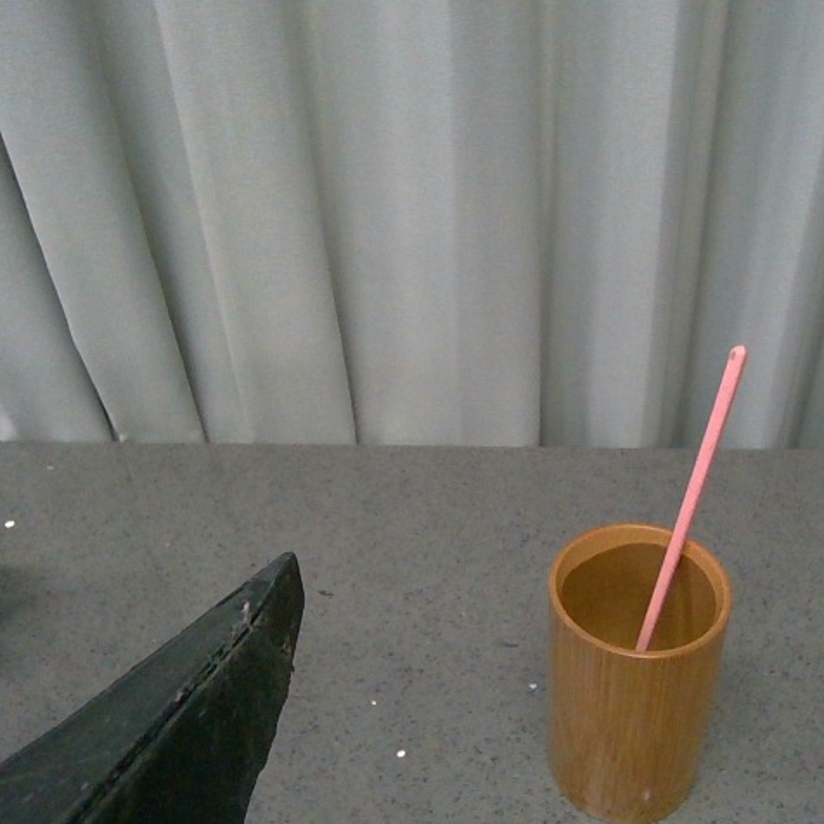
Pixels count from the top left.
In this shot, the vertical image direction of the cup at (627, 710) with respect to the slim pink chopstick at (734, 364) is down.
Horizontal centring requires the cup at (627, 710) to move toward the left.
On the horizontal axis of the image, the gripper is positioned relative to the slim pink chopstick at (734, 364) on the left.
